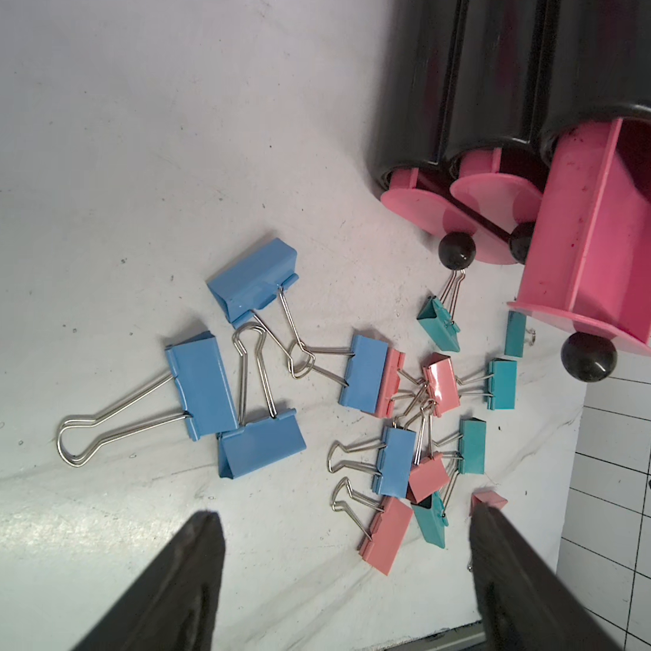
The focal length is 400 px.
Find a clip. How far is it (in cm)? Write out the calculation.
Position in the image: (246, 286)
Opposite edges: (220, 306), (297, 255)
Size in the image = √((297 − 220)² + (306 − 255)²) = 92 px
Actual size ≈ 5.4 cm
Distance = focal length × actual size / size in the image = 400 × 5.4 / 92 = 23.5 cm
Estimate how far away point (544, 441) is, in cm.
58.2
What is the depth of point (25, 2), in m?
0.16
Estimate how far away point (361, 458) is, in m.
0.32
